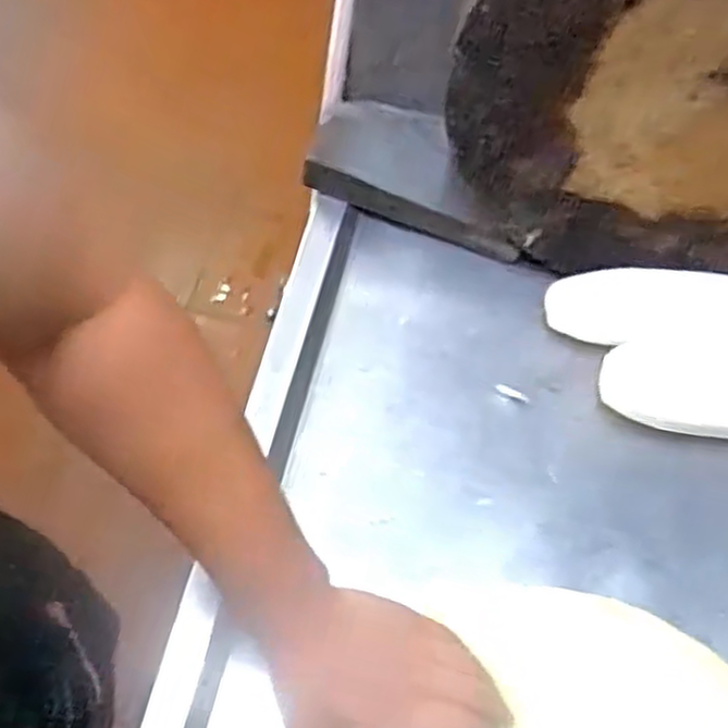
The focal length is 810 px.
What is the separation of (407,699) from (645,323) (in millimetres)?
384

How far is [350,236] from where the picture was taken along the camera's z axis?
0.795m

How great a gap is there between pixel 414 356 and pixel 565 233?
17.1 centimetres

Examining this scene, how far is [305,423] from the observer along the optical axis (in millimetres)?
683

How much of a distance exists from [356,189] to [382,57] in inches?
5.97

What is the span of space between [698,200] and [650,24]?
167 millimetres

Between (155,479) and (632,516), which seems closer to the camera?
(155,479)

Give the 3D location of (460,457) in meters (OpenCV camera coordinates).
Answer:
(0.082, 0.081, 0.676)

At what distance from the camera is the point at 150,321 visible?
1.299ft

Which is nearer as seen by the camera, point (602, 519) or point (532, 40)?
point (532, 40)

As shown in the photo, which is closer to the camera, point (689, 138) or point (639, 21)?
point (639, 21)

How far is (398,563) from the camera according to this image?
624 mm

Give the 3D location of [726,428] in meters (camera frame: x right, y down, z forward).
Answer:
(0.302, 0.055, 0.664)

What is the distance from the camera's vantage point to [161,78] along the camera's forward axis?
2.174 m

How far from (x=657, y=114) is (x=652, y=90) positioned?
23mm

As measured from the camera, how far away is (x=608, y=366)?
0.677 meters

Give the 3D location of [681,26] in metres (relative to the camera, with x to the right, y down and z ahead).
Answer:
(0.215, -0.225, 0.553)

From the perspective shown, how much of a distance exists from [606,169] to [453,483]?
28.4 centimetres

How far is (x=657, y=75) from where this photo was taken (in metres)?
0.587

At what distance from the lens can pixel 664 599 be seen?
0.619m

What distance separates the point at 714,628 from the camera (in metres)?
0.608

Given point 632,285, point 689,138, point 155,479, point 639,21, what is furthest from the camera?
point 632,285

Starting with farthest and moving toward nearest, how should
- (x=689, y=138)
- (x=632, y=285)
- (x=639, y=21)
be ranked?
(x=632, y=285)
(x=689, y=138)
(x=639, y=21)
